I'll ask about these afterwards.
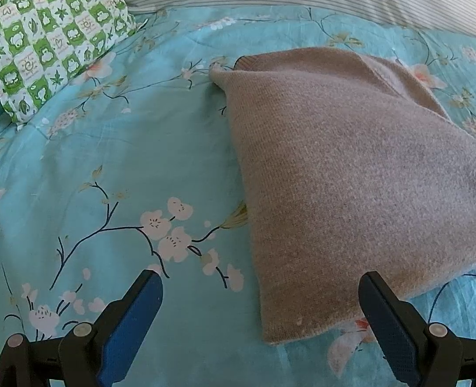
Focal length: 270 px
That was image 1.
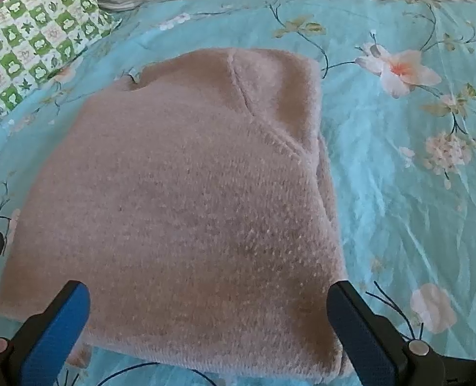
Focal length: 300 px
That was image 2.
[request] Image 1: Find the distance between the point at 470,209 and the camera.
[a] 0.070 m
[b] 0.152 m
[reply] b
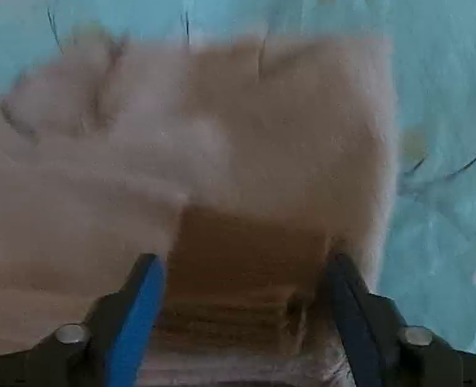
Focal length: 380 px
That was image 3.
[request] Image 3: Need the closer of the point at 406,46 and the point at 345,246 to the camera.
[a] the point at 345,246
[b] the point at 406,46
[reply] a
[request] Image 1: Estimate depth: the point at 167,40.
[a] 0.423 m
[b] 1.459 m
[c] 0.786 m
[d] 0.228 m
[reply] a
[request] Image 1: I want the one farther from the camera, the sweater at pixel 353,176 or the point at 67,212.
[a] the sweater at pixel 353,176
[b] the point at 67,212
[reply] b
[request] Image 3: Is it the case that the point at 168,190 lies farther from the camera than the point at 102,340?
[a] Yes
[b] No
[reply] a
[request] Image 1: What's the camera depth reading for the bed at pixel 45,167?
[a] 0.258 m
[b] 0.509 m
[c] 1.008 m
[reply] a
